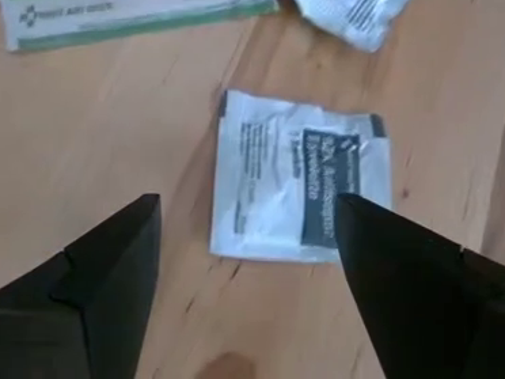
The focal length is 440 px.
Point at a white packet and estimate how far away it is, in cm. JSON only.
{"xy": [300, 178], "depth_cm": 13.3}
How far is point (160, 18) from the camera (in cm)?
13.9
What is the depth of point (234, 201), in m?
0.13
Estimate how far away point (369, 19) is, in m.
0.15
